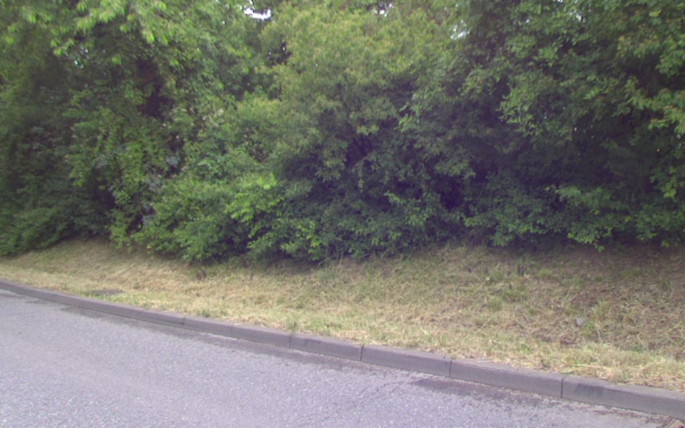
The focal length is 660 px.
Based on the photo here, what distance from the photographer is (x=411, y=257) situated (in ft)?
29.9

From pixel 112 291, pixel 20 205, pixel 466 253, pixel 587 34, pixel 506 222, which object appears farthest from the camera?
pixel 20 205

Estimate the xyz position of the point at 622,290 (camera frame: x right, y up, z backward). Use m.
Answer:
(2.94, -0.78, -6.90)

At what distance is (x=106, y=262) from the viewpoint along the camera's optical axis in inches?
572

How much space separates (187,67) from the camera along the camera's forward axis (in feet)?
43.2

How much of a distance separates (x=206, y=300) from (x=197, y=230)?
248 centimetres

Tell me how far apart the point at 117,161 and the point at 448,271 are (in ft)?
26.2

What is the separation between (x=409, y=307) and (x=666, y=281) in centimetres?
289

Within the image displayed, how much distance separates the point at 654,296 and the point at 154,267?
9268mm

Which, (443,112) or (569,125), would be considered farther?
(443,112)

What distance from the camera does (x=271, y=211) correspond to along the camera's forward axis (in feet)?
34.8

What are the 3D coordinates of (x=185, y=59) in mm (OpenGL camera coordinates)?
(-3048, 2931, -12822)

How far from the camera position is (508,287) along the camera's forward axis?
25.0ft

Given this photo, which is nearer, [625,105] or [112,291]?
[625,105]

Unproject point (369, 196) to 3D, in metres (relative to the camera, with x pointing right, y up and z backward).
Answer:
(0.43, 0.27, -10.42)

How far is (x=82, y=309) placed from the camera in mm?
10271

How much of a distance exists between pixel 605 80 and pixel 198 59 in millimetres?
8493

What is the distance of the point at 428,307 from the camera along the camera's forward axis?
26.1ft

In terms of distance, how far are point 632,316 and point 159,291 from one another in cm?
788

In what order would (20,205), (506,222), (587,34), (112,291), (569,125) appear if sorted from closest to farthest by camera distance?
(587,34) < (569,125) < (506,222) < (112,291) < (20,205)

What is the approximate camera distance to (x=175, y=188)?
12.8m

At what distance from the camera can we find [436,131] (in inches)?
343

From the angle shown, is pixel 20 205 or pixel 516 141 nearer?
pixel 516 141
